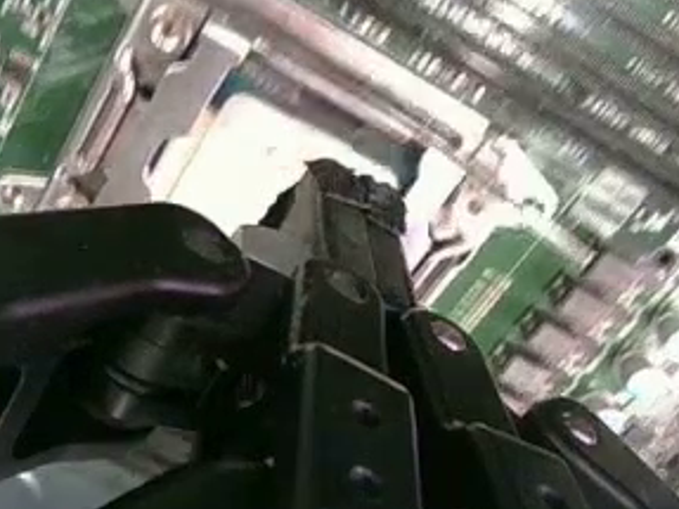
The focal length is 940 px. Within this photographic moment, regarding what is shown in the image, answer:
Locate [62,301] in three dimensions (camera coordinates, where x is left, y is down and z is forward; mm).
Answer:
(27, 5, 88)

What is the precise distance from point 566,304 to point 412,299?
0.079 metres

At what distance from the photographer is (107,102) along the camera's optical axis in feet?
0.595

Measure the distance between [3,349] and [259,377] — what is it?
3.2cm

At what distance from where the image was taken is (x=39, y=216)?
0.098 meters

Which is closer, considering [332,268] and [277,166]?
[332,268]

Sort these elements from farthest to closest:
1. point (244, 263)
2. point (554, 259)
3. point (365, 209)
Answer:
point (554, 259) → point (365, 209) → point (244, 263)

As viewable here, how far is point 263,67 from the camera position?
17.8cm

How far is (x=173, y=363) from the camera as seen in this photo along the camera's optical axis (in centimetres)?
10.6

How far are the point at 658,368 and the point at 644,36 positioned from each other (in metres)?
0.075

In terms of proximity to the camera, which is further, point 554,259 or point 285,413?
point 554,259

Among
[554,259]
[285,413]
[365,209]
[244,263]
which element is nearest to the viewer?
[285,413]

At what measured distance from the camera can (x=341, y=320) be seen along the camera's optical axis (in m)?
0.114

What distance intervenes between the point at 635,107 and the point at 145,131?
95 millimetres

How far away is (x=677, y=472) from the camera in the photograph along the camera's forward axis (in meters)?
0.232

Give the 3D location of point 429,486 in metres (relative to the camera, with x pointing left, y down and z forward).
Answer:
(-0.010, 0.026, 0.104)

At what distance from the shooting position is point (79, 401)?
104mm

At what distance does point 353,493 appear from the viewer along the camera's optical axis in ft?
0.262

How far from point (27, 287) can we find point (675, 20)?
0.449 ft

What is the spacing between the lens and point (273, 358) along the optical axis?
0.107 metres

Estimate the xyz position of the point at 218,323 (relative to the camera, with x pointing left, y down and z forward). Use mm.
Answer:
(14, 8, 108)

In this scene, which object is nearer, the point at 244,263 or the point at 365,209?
the point at 244,263

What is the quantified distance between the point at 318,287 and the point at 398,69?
3.02 inches
